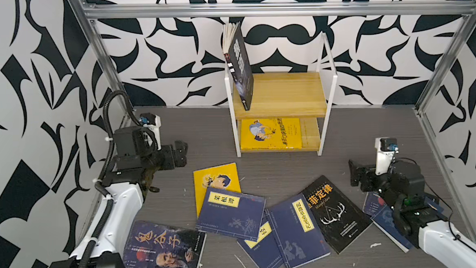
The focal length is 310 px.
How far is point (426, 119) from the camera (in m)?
1.278
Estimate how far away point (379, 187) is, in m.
0.751
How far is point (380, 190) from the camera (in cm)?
74.5
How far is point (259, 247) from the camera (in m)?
0.872
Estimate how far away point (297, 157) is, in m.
1.082
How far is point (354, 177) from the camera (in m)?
0.792
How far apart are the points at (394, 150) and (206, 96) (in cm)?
77.7
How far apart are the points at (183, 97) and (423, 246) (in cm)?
98.3
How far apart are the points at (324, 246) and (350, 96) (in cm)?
63.9
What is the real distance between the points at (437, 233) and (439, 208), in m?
0.409
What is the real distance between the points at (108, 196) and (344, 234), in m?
0.639
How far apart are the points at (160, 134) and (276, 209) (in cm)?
40.9
